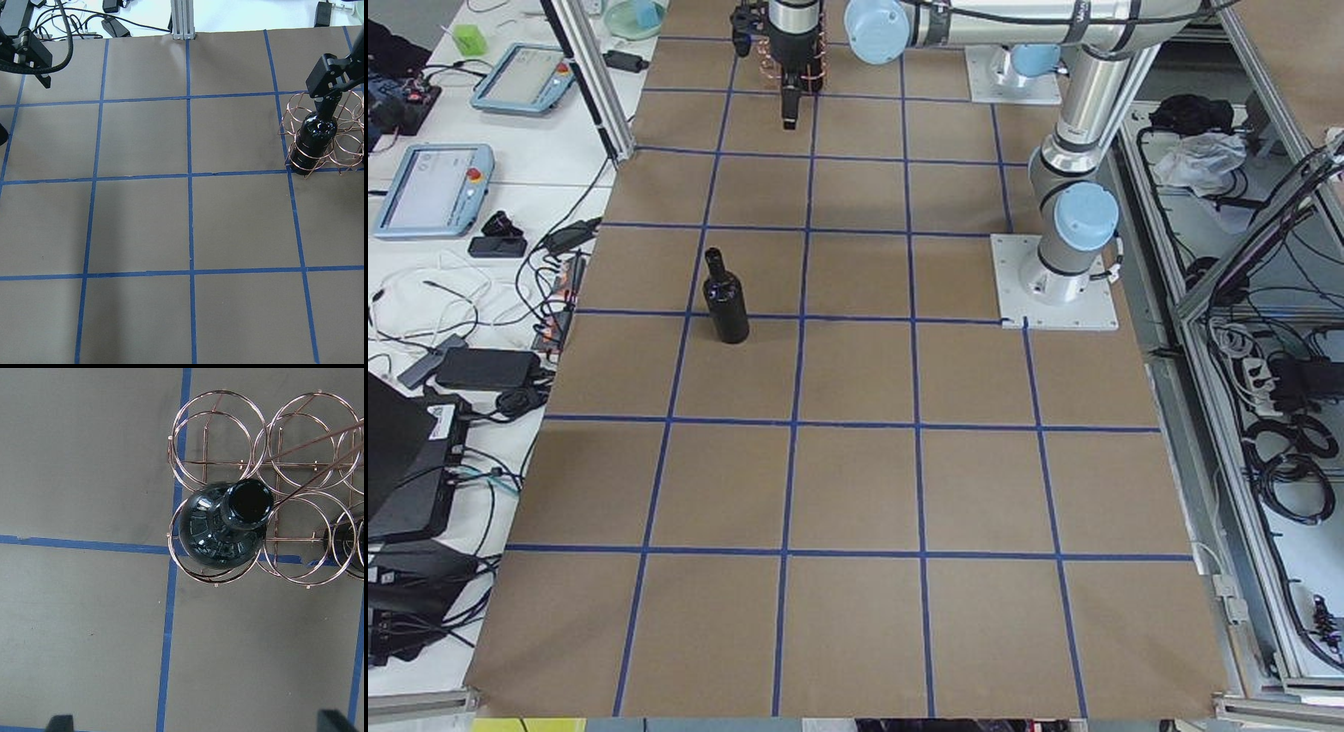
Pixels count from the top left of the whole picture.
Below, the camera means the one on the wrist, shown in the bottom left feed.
Depth reading at the basket seen at x=299, y=481? Roughly is fine.
47 cm
On which side, left or right, of the fingers is the basket seen at x=299, y=481?
Right
Which vertical adjustment, up or down in the camera picture, aims the jaws straight at the basket seen at x=299, y=481?
Up
